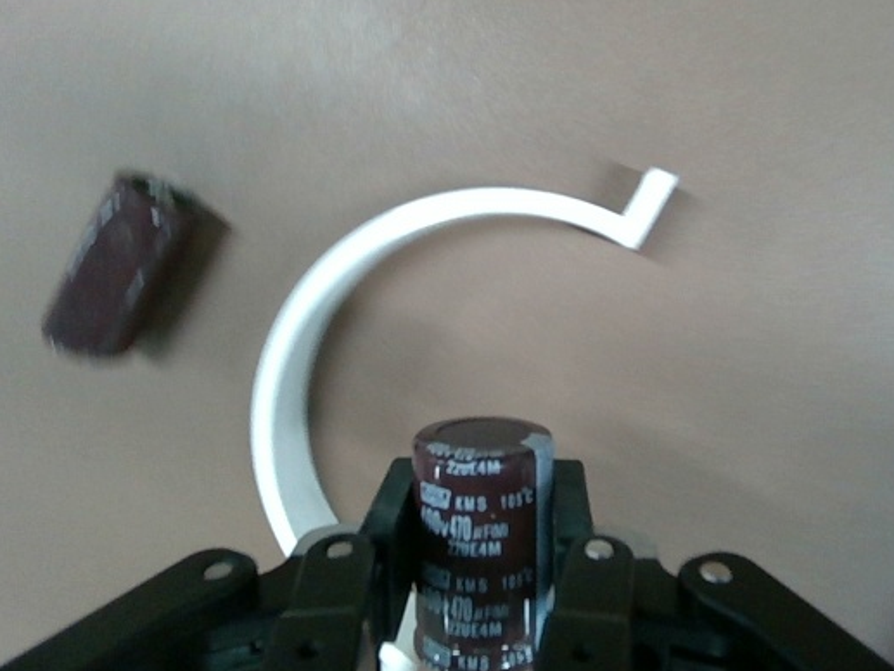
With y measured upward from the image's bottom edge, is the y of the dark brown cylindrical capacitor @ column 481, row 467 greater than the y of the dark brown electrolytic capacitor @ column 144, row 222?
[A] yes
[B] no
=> [B]
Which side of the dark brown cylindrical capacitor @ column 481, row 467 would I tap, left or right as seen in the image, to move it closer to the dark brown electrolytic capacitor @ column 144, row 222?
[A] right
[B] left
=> [A]
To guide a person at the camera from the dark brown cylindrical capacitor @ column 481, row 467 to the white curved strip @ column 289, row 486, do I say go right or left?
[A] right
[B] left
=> [B]
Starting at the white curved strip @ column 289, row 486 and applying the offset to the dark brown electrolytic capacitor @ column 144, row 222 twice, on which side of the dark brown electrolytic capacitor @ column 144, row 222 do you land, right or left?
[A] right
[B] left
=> [B]
